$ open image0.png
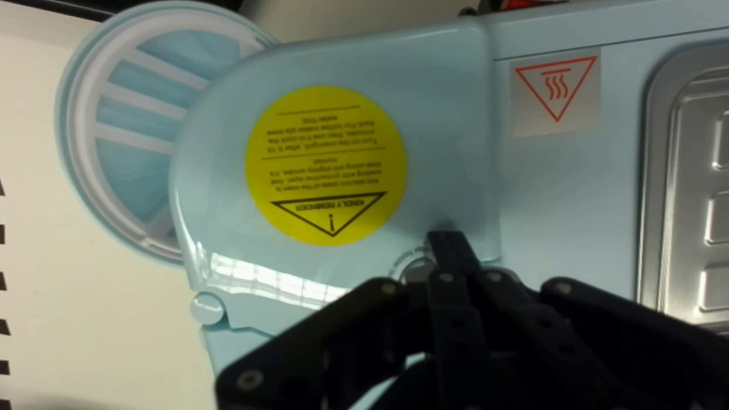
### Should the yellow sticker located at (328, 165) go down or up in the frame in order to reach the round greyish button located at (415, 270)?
down

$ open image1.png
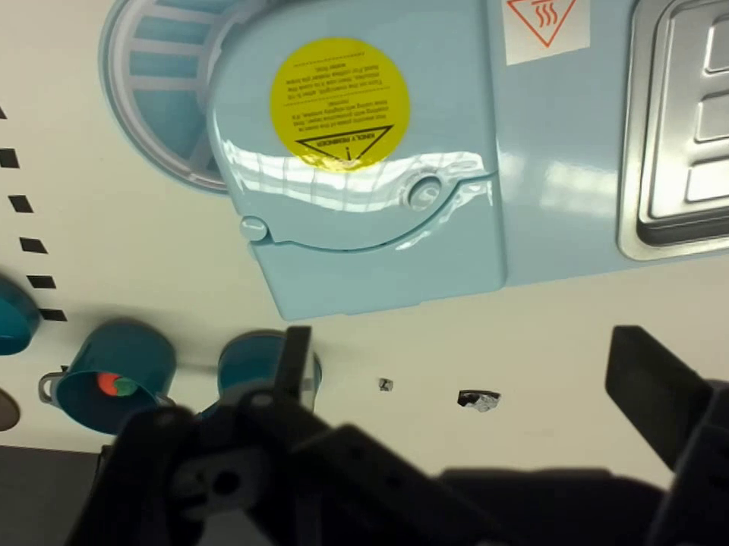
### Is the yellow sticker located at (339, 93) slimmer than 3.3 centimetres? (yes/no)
no

